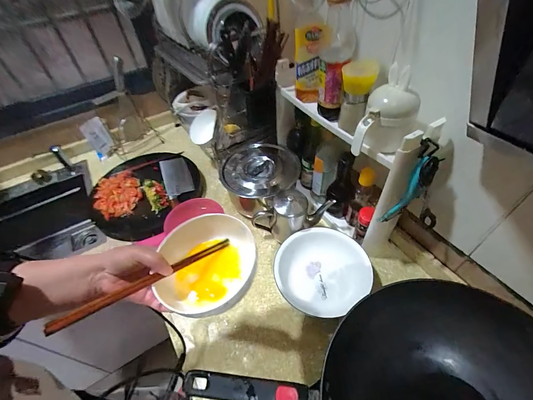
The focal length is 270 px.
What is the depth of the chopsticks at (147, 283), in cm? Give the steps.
Opposite edges: (43, 332), (229, 242)
Physical span across the line of sight ~ 28.1 cm
Span in the image = sqrt((229 - 43)**2 + (332 - 242)**2) = 207 px
Distance = focal length * physical span / span in the image = 270 * 28.1 / 207 = 36.7 cm
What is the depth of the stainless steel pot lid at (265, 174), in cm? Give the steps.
Opposite edges: (219, 171), (300, 171)
Physical span across the line of sight ~ 22.7 cm
Span in the image = 300 - 219 = 81 px
Distance = focal length * physical span / span in the image = 270 * 22.7 / 81 = 75.7 cm
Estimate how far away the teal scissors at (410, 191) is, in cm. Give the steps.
Opposite edges: (432, 156), (389, 220)
Physical span across the line of sight ~ 14.3 cm
Span in the image = sqrt((432 - 389)**2 + (220 - 156)**2) = 77 px
Distance = focal length * physical span / span in the image = 270 * 14.3 / 77 = 50.1 cm
